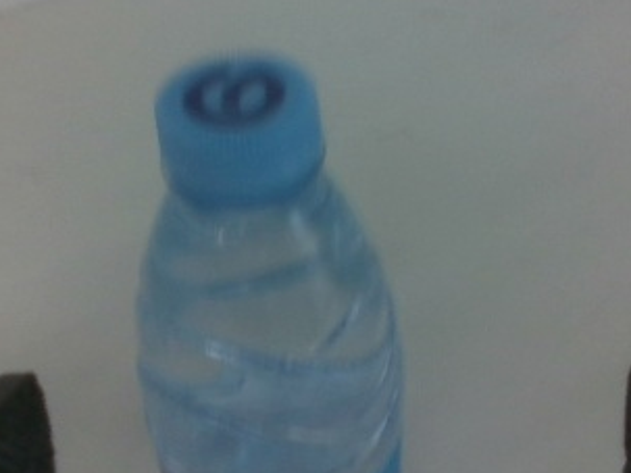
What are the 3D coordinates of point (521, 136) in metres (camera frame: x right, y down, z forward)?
(0.097, -0.047, 0.441)

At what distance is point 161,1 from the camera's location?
1.788ft

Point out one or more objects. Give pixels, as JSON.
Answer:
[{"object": "bottle", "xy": [269, 334]}]

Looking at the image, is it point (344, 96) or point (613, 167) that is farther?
point (344, 96)

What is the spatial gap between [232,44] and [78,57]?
8.3 centimetres

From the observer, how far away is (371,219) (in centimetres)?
40.1

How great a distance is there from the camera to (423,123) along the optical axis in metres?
0.452

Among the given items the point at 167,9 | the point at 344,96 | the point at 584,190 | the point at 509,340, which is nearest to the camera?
the point at 509,340

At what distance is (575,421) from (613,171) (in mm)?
140

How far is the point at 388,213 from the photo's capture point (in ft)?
1.326

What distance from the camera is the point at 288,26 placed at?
0.521 meters

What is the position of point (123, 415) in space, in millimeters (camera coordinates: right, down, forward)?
(-67, 62, 333)

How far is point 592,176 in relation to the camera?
416 mm

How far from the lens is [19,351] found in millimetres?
358

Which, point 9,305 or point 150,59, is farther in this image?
point 150,59

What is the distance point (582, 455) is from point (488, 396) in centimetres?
3.6

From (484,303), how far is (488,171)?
83mm

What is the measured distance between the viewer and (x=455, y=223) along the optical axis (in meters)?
0.397
